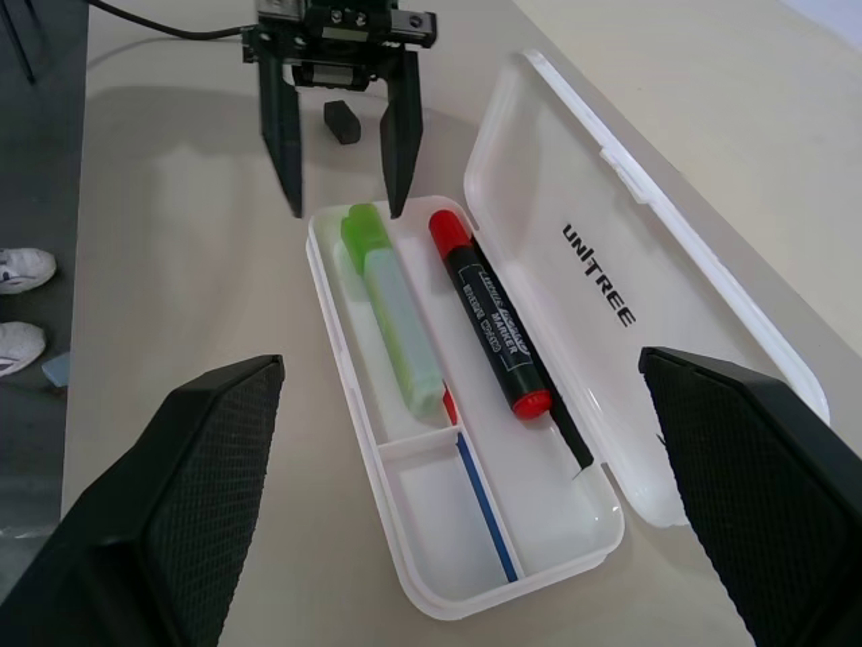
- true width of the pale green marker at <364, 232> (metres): 0.019
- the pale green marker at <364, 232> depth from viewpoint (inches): 10.7
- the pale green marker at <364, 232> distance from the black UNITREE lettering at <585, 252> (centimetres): 11.1
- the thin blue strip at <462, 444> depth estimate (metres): 0.220
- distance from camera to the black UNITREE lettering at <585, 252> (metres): 0.221
